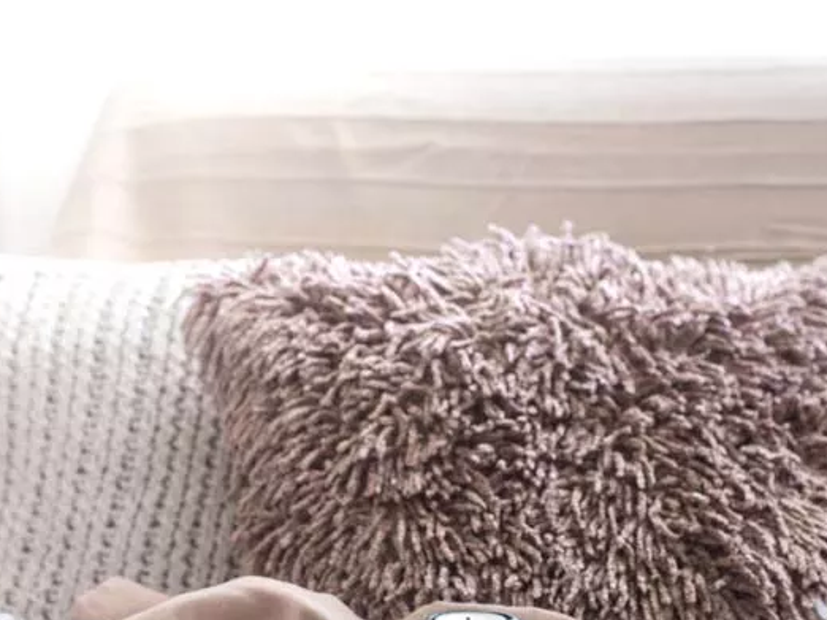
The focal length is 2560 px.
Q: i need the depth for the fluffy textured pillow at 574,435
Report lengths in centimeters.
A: About 165.9 cm.
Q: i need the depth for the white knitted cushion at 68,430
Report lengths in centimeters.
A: About 175.8 cm.
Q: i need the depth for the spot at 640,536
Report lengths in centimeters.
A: About 163.4 cm.
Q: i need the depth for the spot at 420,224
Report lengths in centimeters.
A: About 199.0 cm.
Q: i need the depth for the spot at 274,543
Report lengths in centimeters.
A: About 166.7 cm.
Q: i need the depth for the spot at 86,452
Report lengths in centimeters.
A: About 175.4 cm.
